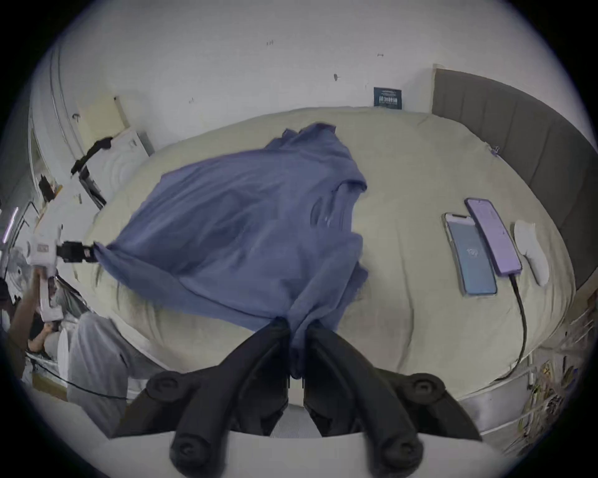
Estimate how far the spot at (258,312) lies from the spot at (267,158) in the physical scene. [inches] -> Roughly 13.1 inches in a straight line.
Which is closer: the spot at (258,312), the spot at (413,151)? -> Should be the spot at (258,312).
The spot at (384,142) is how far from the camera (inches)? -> It's about 15.4 inches away.
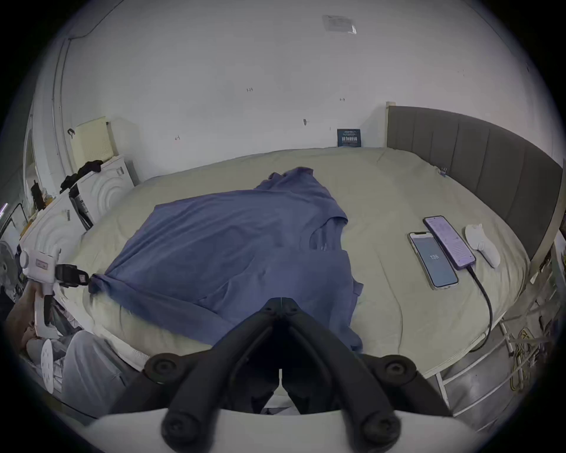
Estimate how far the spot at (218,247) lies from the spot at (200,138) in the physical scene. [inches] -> Roughly 44.1 inches in a straight line.
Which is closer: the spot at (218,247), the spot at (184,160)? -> Should be the spot at (218,247).
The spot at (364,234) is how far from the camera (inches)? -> It's about 12.6 inches away.
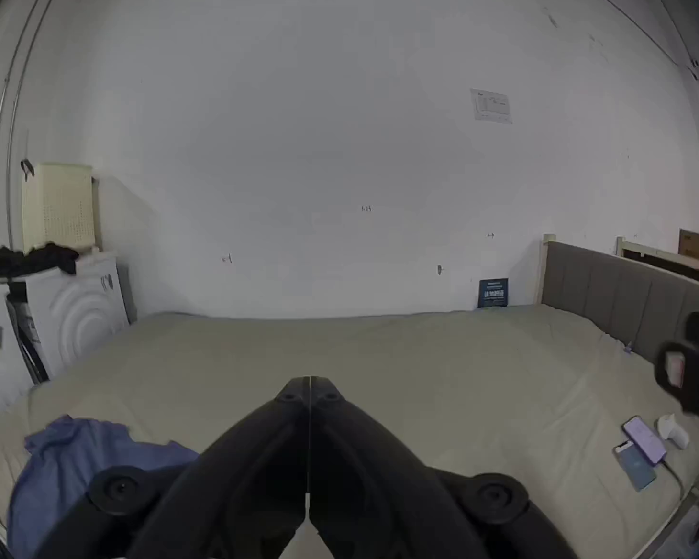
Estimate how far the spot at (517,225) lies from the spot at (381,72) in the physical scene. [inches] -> Roughly 38.5 inches in a straight line.
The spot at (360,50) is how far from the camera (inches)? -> It's about 37.8 inches away.
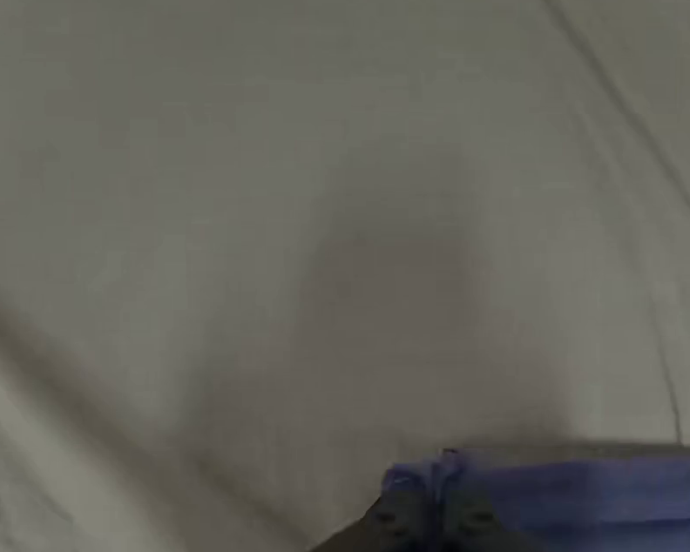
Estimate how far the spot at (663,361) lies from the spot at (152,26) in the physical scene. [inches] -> Roughly 11.1 inches in a straight line.
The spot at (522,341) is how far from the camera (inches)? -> It's about 5.2 inches away.
